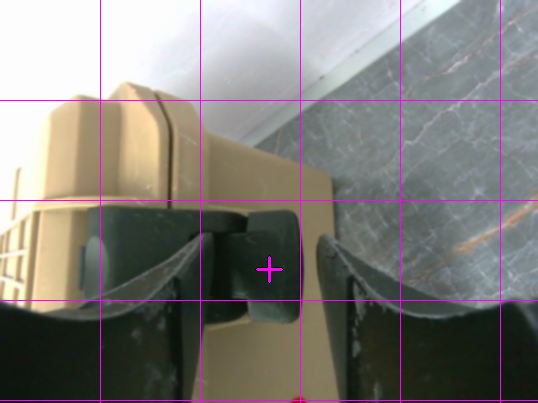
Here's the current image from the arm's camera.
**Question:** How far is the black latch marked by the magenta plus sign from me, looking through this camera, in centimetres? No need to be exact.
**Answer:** Approx. 15 cm

